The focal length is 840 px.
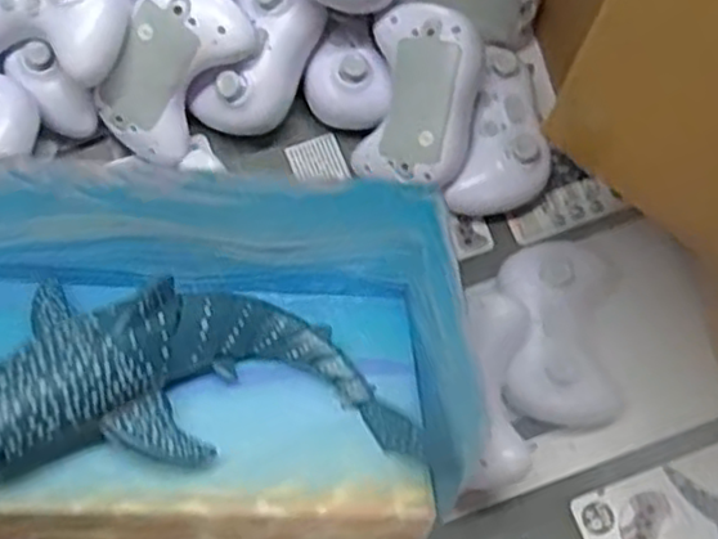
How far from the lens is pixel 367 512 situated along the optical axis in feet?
1.421

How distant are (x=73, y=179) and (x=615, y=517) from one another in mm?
385

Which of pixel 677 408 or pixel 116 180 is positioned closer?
pixel 116 180

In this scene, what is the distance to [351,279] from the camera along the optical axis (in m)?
0.522

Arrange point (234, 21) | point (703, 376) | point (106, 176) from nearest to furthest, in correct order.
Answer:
1. point (106, 176)
2. point (234, 21)
3. point (703, 376)

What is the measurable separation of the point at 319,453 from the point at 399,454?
0.141 ft

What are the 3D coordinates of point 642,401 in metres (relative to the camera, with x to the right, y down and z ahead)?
(0.178, 0.085, 0.555)

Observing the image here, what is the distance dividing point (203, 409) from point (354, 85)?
23.3 centimetres

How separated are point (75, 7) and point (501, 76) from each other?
0.883 feet

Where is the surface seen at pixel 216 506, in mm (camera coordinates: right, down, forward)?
(-74, 123, 423)

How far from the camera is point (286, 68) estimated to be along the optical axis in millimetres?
542

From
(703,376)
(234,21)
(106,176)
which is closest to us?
(106,176)

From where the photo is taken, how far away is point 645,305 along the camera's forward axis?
567 mm

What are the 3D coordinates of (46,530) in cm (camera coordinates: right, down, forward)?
(-16.4, 13.7, 41.7)

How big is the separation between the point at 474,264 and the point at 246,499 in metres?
0.235

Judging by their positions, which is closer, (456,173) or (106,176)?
(106,176)

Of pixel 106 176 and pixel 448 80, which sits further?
pixel 448 80

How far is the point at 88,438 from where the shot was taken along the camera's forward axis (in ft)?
1.416

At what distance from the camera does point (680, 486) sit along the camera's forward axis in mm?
547

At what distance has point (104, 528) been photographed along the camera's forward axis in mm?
420

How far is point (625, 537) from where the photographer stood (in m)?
0.532

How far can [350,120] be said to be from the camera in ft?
1.858

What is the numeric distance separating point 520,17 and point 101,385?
37.2 cm
